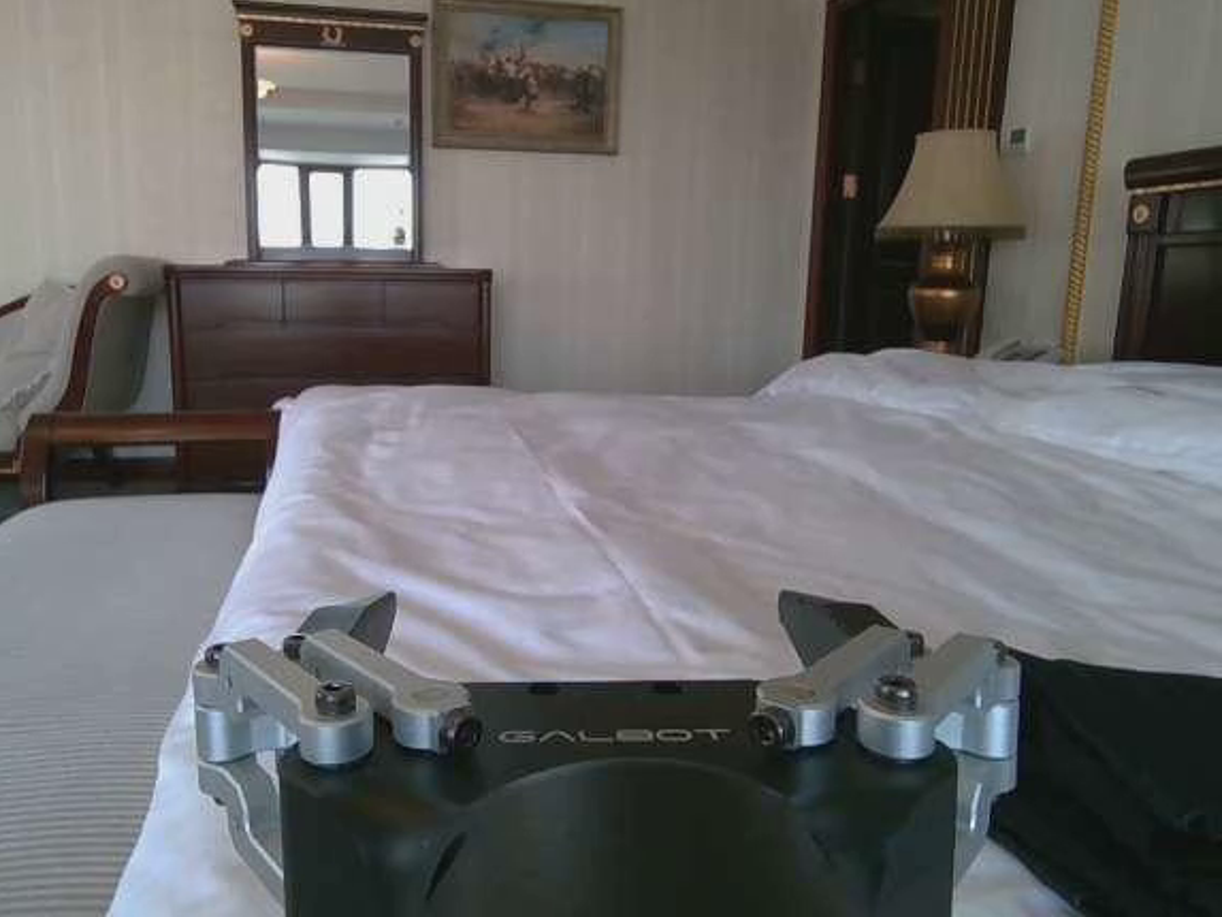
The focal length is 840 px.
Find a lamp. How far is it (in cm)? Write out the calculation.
Position in the image: (954, 203)
Opposite edges: (913, 316), (993, 132)
Apparent size = sqrt((993 - 913)^2 + (316 - 132)^2) = 201 px
True size ≈ 58.6 cm
Depth = focal length * true size / apparent size = 840 * 58.6 / 201 = 244.9 cm
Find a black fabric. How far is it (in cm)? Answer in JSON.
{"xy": [1110, 815], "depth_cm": 37.6}
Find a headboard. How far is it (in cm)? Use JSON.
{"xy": [1171, 276], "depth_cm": 211.8}
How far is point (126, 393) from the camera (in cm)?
310.1
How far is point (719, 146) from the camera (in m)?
3.757
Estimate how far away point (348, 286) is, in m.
3.049
